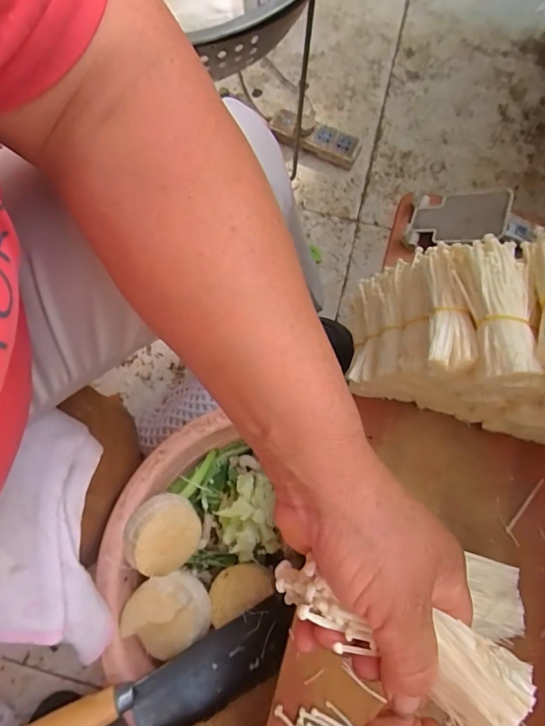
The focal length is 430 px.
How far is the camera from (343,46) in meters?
0.87

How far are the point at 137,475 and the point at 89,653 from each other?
0.567ft

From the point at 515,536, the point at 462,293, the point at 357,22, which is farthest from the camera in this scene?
the point at 357,22

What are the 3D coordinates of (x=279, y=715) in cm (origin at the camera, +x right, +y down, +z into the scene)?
(0.6, 27.5, 33.9)

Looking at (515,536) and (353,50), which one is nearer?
(515,536)

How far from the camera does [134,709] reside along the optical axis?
0.42m

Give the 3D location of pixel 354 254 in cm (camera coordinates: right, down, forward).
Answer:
(14.4, -19.1, 76.4)

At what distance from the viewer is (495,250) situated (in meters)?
0.29

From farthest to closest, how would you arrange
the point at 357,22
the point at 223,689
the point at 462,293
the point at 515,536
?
the point at 357,22 → the point at 223,689 → the point at 515,536 → the point at 462,293

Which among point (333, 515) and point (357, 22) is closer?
point (333, 515)

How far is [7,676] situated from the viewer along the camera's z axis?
573mm

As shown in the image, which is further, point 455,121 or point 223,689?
point 455,121

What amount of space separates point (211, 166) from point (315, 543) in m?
0.17

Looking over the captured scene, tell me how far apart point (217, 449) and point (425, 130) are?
0.68m

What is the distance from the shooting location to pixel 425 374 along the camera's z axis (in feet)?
1.04

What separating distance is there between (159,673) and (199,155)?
481 mm

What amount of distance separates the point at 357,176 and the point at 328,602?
735 millimetres

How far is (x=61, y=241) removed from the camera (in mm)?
278

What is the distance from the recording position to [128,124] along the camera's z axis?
173 millimetres

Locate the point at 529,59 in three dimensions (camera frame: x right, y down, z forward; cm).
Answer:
(49.3, -58.2, 83.3)

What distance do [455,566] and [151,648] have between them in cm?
40.2

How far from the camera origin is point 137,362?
70.3 cm

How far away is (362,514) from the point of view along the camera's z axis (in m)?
0.19
